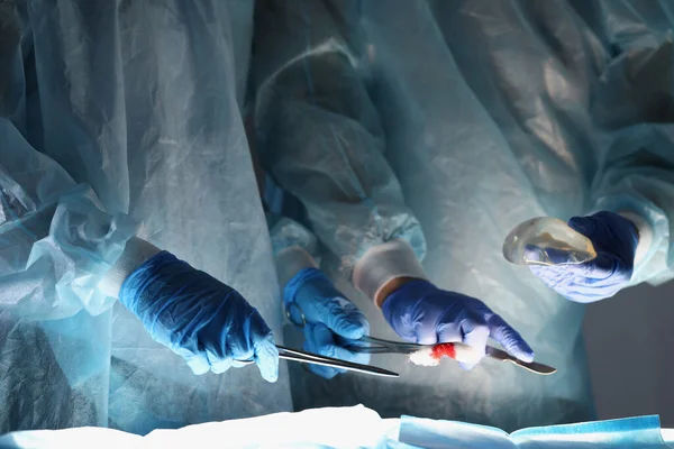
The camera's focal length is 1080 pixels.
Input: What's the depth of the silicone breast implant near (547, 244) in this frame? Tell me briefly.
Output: About 1.22 m from the camera.
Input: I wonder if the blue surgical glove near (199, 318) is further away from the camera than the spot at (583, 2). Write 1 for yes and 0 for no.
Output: 0
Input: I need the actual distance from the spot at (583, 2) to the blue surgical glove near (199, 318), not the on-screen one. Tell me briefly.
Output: Somewhere around 0.65 m.
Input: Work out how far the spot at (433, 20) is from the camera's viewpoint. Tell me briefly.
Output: 1.41 m from the camera.
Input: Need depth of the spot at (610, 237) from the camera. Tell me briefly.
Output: I'd estimate 1.28 m.
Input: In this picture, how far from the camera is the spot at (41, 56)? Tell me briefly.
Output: It's roughly 1.13 m from the lens.
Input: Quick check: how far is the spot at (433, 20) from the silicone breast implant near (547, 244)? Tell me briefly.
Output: Just about 0.36 m.
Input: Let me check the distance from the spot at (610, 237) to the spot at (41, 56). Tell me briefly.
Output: Close to 0.68 m.
